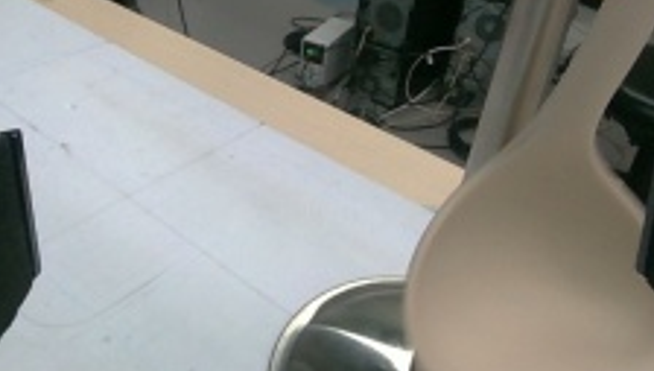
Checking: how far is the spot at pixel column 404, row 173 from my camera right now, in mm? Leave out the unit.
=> 460
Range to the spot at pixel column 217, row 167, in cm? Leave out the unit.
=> 43.8
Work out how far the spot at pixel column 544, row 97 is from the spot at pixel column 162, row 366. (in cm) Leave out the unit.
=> 21.2
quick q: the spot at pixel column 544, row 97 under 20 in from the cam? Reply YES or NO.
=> YES
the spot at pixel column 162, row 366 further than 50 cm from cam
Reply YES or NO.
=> NO
